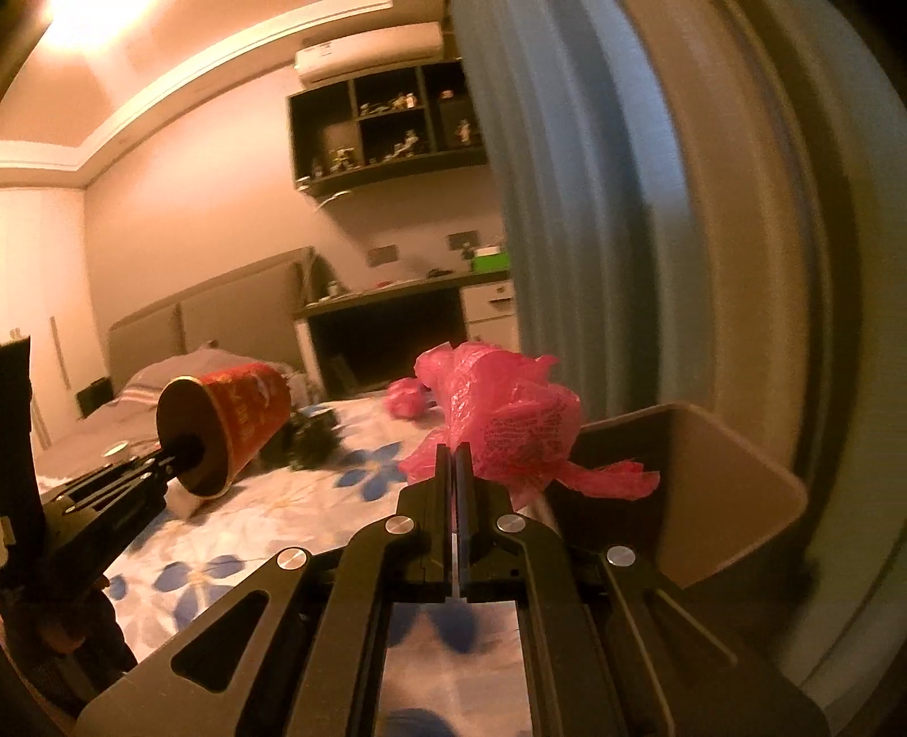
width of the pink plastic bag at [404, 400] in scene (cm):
5.8
